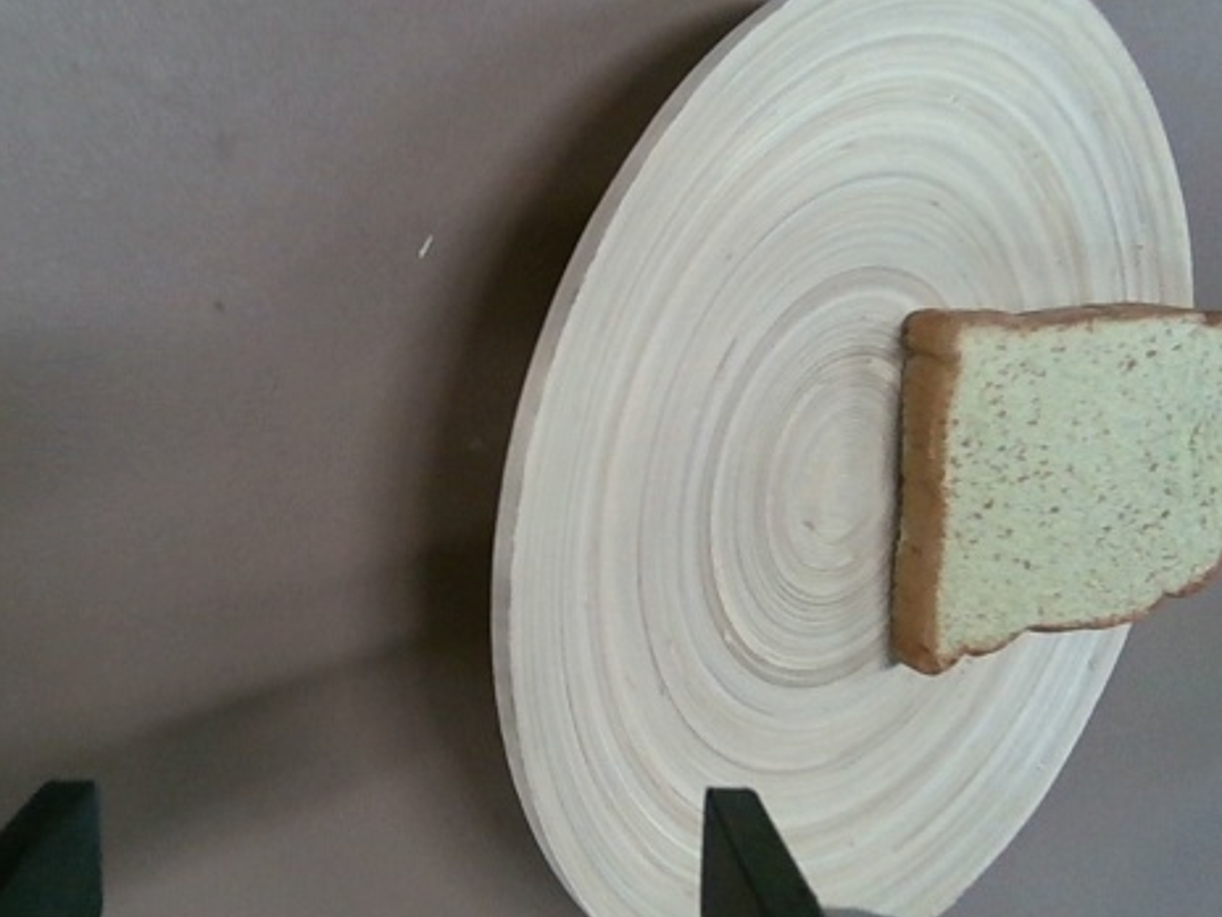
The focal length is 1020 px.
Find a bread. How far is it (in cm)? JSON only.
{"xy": [1078, 444], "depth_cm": 32.8}
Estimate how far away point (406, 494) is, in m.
0.242
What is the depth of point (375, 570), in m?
0.240
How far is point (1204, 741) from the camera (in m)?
0.546
